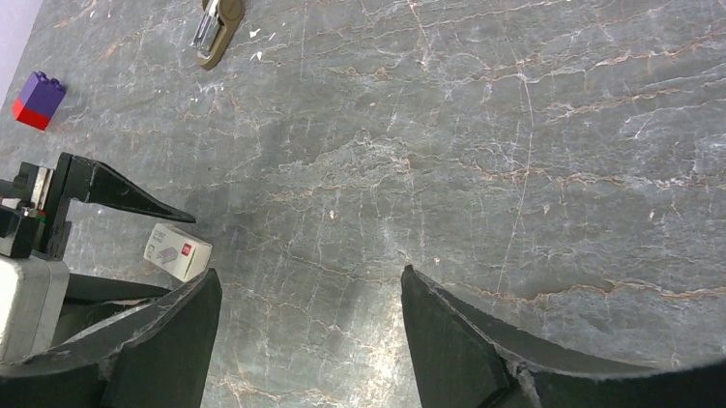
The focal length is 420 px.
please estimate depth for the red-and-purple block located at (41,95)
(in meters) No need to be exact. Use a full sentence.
The z-distance from the camera to the red-and-purple block located at (41,95) is 0.50 meters.
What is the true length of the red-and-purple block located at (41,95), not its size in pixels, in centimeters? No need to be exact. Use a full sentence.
At full length, the red-and-purple block located at (41,95) measures close to 6 centimeters.
